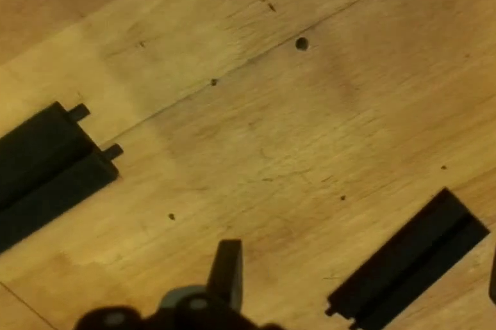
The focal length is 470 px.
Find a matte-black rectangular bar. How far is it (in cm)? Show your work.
Pixel: (82, 179)
Edges: (12, 204), (31, 233)
Apparent span = sqrt((31 - 12)^2 + (233 - 204)^2) = 35 px
Real span: about 2.4 cm
Depth = focal length * real span / apparent span = 470 * 2.4 / 35 = 32.2 cm
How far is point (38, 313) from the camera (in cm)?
39.5
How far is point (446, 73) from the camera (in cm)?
37.1
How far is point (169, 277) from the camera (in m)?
0.404
